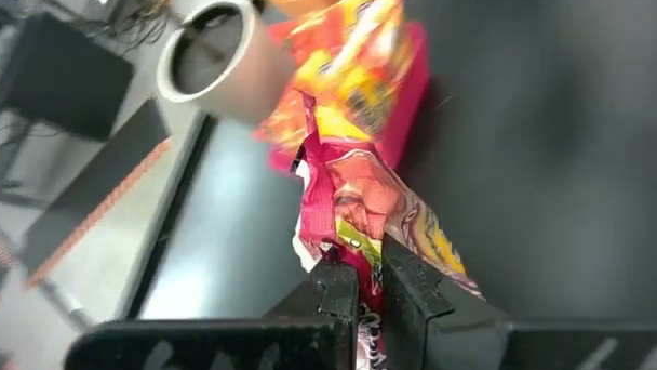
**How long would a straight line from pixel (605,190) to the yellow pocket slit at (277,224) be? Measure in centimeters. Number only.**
Yellow pocket slit not visible

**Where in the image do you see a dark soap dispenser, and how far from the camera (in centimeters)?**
Not found

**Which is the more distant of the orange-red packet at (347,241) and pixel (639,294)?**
pixel (639,294)

